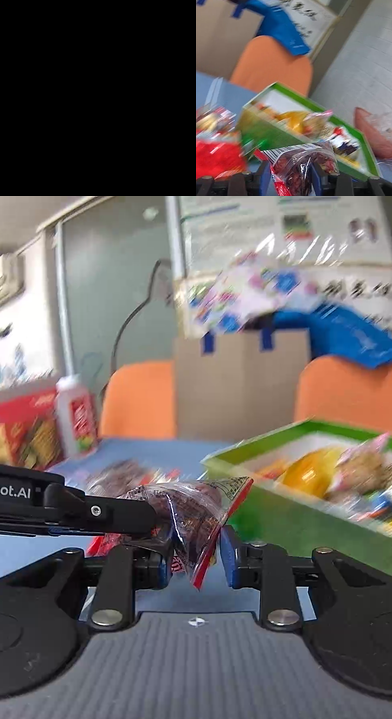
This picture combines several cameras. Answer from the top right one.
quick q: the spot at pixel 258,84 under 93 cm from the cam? Yes
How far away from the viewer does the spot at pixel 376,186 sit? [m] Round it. About 0.08 m
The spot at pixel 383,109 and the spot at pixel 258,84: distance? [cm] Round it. About 56 cm
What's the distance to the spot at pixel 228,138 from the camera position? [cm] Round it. About 22 cm
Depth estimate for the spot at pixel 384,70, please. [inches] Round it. About 32 in
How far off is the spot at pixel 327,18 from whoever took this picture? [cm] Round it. About 103 cm
